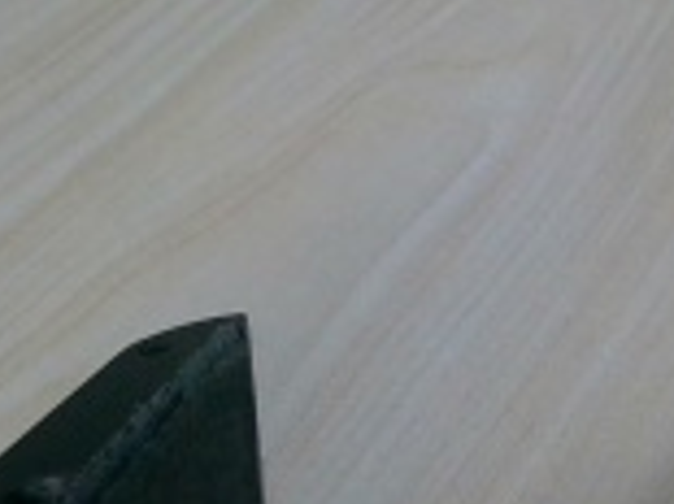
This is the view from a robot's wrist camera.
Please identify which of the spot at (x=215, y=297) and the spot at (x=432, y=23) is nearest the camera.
the spot at (x=215, y=297)

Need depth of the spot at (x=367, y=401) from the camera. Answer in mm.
roughly 163 mm

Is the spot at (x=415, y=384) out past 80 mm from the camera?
yep

